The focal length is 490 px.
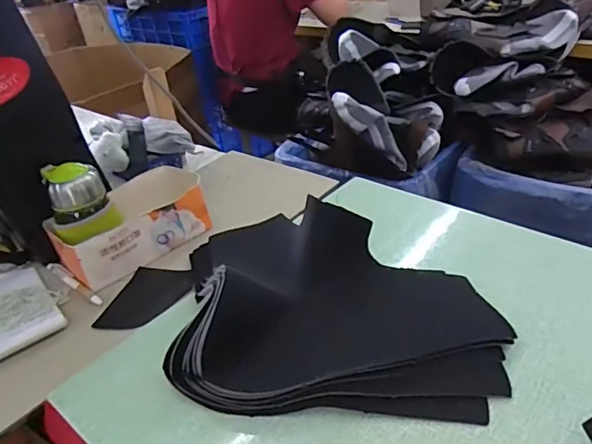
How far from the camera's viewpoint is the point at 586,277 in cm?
54.9

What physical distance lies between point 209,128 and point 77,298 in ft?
5.461

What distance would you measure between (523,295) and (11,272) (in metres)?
0.650

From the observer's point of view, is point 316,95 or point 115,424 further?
point 316,95

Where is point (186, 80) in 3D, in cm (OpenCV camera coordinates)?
(-39.6, -51.4, 178.1)

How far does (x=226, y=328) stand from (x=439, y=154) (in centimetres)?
81.6

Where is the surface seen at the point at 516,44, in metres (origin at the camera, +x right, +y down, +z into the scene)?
(0.482, -0.387, 1.061)

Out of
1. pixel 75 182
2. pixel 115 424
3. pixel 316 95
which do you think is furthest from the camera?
pixel 316 95

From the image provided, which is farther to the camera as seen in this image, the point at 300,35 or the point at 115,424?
the point at 300,35

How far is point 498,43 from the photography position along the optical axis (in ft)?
3.413

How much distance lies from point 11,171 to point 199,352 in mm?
349

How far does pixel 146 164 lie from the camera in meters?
0.765

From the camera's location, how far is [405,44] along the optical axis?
3.893 feet

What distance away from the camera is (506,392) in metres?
0.432

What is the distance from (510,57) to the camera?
3.516ft

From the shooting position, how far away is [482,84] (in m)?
1.080

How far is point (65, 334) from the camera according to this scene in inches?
21.84

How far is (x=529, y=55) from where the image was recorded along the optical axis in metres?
1.088

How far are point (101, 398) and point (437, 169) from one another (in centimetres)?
87.9

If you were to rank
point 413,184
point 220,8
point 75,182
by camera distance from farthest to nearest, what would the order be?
1. point 220,8
2. point 413,184
3. point 75,182

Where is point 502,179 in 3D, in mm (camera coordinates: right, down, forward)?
(450, -93, 1061)

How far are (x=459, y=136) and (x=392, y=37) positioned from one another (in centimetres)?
29.5
